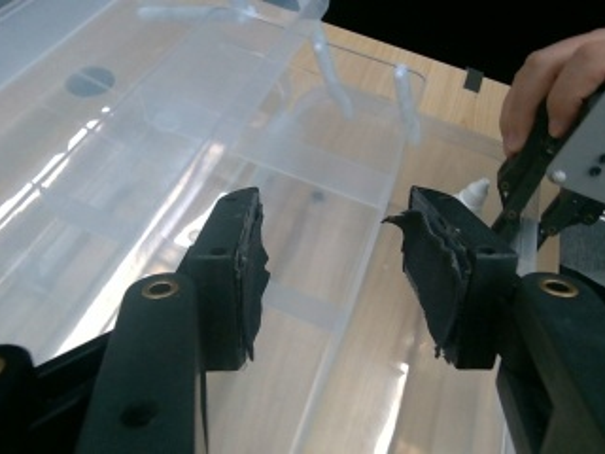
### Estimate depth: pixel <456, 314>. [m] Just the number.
0.083

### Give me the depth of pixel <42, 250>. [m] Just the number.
0.331

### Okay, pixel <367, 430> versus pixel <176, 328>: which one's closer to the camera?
pixel <176, 328>

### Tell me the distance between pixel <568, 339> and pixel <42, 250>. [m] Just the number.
0.368

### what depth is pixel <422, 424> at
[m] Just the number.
0.294

